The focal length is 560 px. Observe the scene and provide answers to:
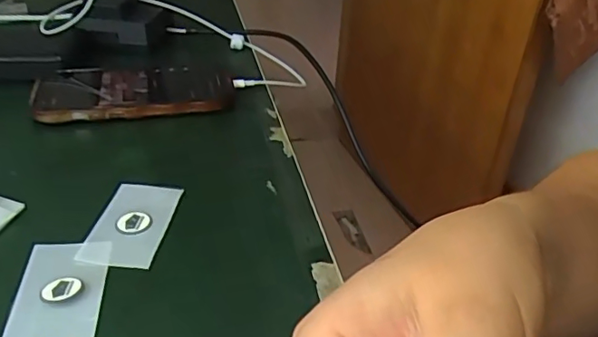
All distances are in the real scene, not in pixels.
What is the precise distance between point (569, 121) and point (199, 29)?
980 mm

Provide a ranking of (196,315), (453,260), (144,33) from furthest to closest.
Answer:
(144,33) → (196,315) → (453,260)

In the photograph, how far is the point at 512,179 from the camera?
127.7cm

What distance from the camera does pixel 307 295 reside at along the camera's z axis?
0.932ft

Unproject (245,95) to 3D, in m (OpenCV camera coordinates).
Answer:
(-0.044, -0.061, 0.464)

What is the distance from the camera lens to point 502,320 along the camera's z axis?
0.484ft

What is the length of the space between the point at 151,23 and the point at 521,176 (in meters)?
0.997

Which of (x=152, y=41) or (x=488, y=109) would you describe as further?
(x=488, y=109)

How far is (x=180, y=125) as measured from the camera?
1.361 feet

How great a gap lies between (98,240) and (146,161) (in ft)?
0.257

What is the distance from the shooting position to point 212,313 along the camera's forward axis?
274 millimetres

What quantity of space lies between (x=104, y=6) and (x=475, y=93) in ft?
2.822

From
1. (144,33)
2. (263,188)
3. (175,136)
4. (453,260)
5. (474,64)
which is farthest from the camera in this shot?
(474,64)

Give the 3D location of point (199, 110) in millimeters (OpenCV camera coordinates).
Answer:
(-77, -45, 429)

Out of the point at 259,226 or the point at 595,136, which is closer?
the point at 259,226

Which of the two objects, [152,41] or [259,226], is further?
[152,41]

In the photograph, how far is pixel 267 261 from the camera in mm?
302

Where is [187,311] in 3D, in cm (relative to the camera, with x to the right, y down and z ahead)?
(-5.5, 7.0, 27.4)

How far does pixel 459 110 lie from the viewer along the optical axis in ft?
3.906

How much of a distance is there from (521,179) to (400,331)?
1.214m

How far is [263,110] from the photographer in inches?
17.74

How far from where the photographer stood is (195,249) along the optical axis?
0.305 m

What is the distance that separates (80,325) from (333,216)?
1.282m
